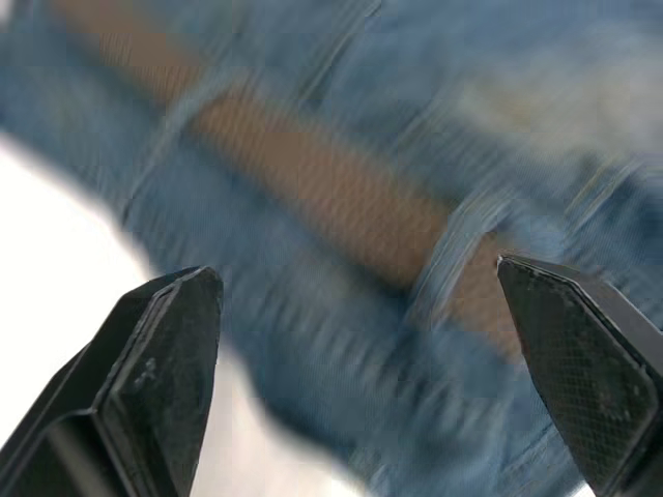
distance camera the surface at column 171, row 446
roughly 0.066 meters
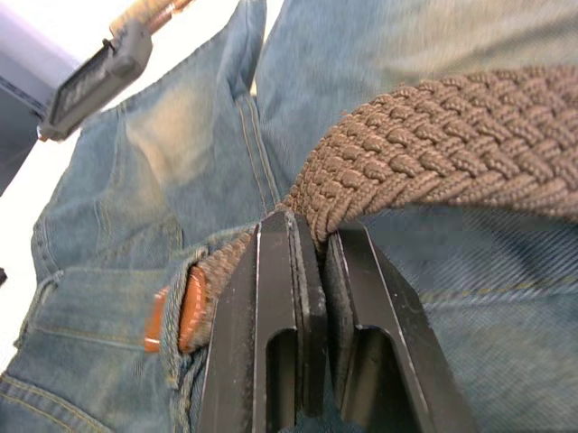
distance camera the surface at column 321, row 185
roughly 0.083 meters
